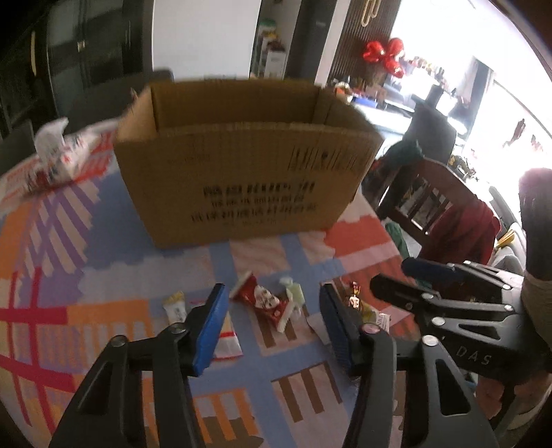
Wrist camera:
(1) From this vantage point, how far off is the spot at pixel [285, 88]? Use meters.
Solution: Around 0.23 m.
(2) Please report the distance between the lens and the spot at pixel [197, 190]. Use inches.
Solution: Around 7 in.
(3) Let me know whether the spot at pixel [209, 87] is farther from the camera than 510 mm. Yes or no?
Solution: No.
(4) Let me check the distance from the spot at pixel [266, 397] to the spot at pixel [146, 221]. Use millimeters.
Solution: Around 205 mm.
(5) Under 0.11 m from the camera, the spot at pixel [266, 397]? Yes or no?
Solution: No.
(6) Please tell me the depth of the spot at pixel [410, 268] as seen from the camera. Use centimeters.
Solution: Around 16 cm.
